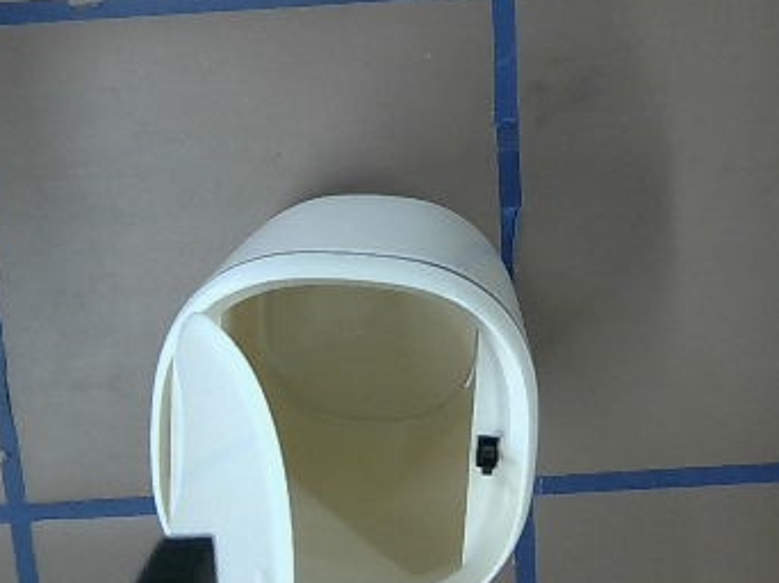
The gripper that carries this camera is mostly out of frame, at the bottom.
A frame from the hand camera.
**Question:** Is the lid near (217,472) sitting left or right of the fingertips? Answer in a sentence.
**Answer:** The side of the gripper that the lid near (217,472) is on is the left.

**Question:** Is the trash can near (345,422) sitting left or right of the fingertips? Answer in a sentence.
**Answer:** The side of the gripper that the trash can near (345,422) is on is the left.

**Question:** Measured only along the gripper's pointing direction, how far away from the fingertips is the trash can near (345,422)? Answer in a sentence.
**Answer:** Only counting the approach direction, the trash can near (345,422) is forward of the fingertip plane by 32.2 cm.

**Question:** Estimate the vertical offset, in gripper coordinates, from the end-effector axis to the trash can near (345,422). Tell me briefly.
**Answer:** It's 8.9 cm down in the gripper's frame.

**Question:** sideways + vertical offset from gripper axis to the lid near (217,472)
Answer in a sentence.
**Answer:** It's 8.4 cm left and 4.6 cm down in the gripper's frame.

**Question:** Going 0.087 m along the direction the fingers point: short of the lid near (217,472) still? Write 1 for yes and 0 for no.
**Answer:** 1

